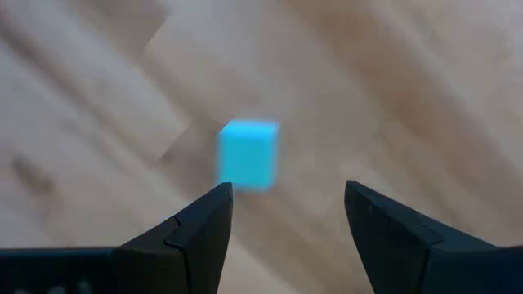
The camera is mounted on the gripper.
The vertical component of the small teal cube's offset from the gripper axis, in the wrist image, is 2 mm up.
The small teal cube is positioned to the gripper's left.
